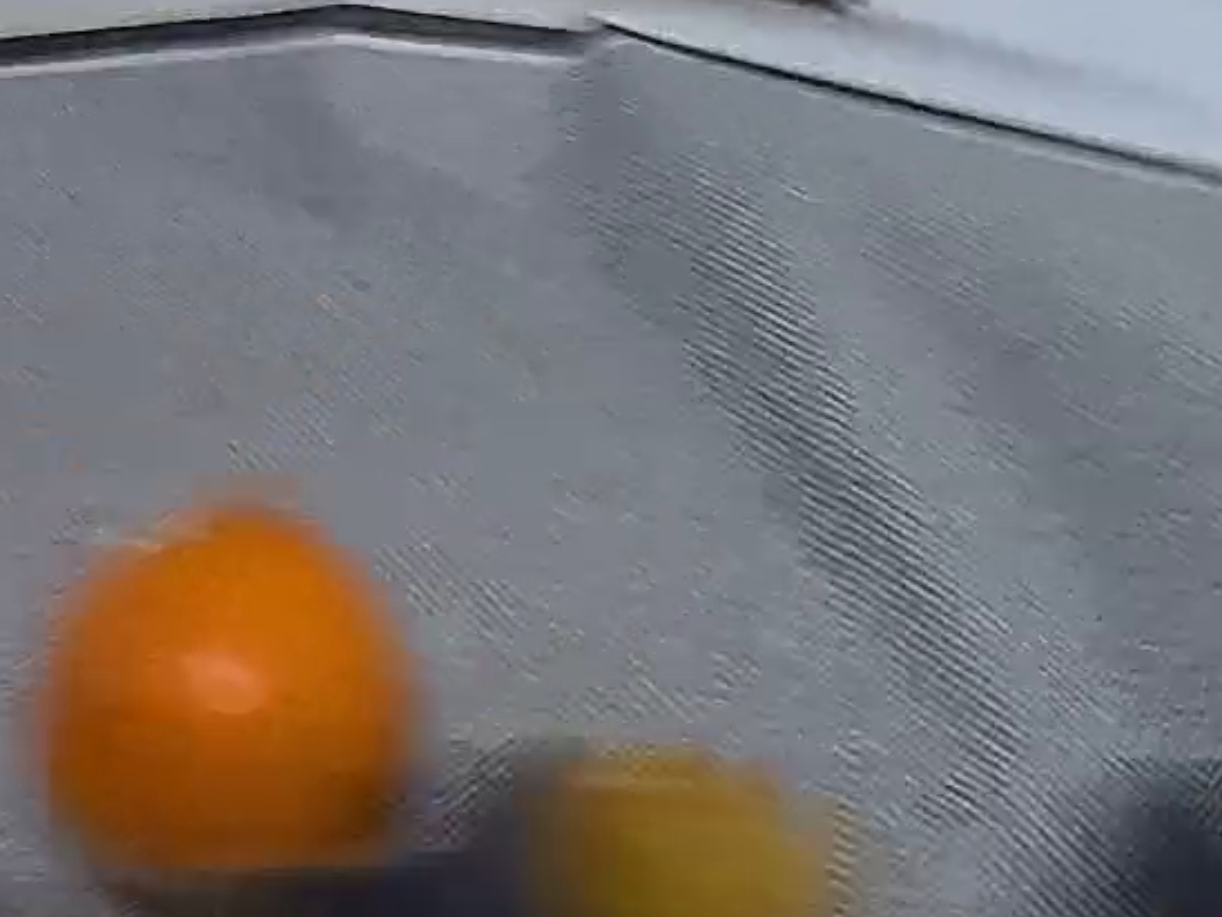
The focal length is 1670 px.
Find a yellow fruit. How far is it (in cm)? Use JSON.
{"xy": [676, 880], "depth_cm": 13.2}
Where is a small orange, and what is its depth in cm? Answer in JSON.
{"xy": [230, 679], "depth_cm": 12.1}
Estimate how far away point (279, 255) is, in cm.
21.7
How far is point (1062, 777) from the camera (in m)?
0.160
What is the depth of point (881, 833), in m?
0.154
